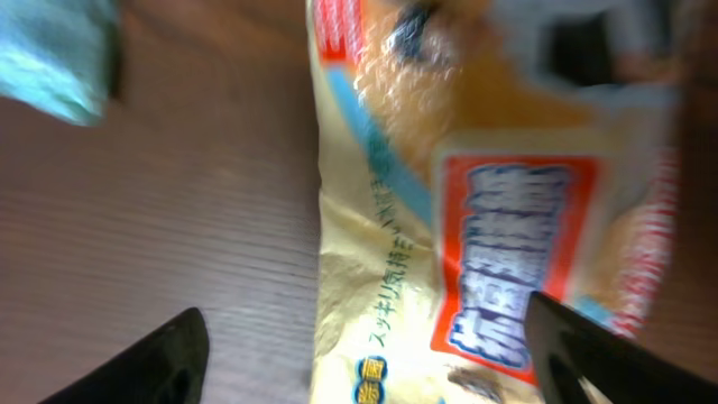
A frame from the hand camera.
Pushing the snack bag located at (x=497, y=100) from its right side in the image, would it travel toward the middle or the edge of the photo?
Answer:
the middle
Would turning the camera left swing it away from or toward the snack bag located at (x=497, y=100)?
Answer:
away from
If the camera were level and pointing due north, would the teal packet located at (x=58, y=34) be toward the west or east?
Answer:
west
